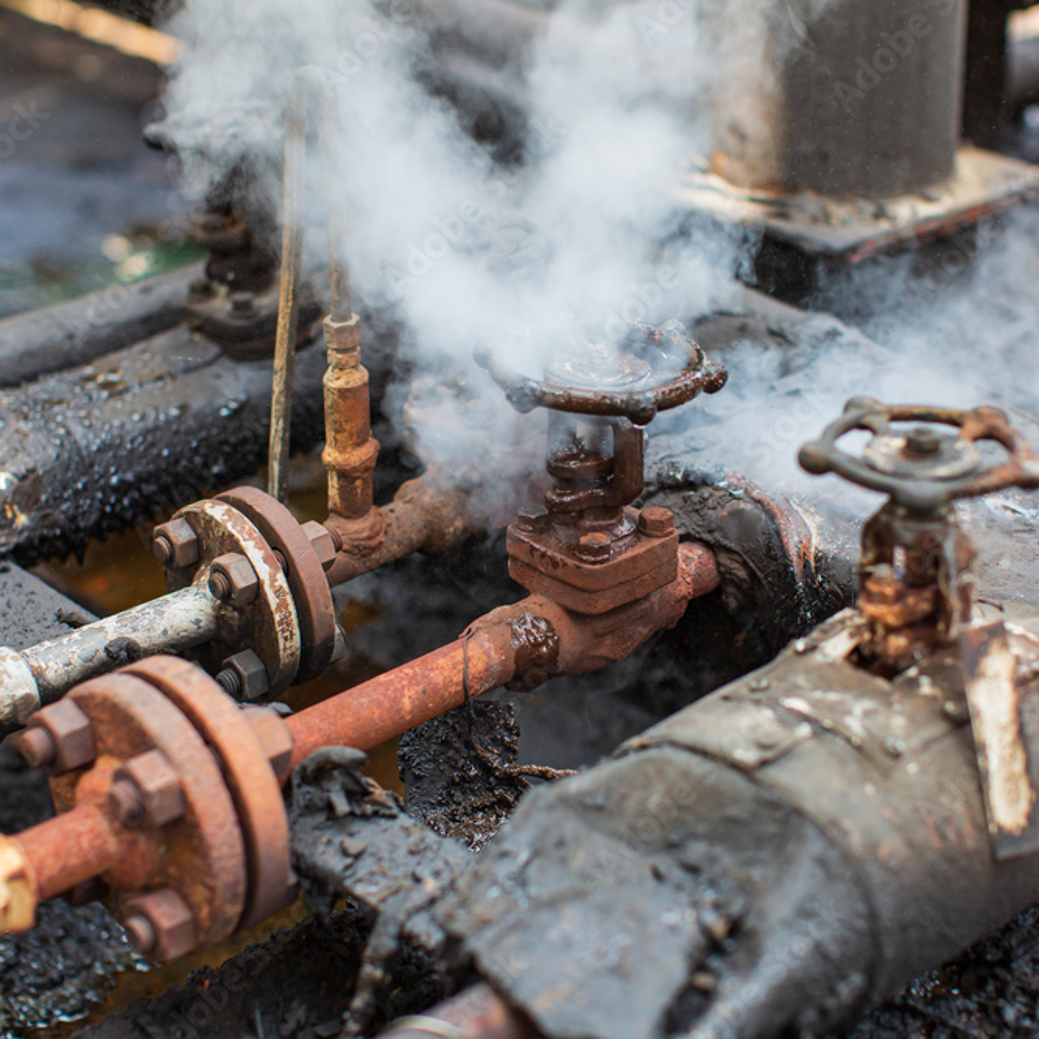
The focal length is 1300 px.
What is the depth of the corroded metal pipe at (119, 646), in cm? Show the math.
Opposite edges: (33, 677), (220, 604)
Actual span ≈ 34.1 cm
Apparent span = √((220 - 33)² + (677 - 604)²) = 201 px
Distance = focal length · actual span / apparent span = 1300 · 34.1 / 201 = 220.5 cm
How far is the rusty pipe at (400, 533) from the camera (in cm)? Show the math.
Opposite edges: (326, 568), (476, 517)
Actual span ≈ 32.2 cm
Apparent span = √((476 - 326)² + (568 - 517)²) = 158 px
Distance = focal length · actual span / apparent span = 1300 · 32.2 / 158 = 264.9 cm
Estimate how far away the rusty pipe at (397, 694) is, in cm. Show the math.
Opposite edges: (292, 749), (512, 649)
Actual span ≈ 39.8 cm
Apparent span = √((512 - 292)² + (749 - 649)²) = 242 px
Distance = focal length · actual span / apparent span = 1300 · 39.8 / 242 = 213.8 cm
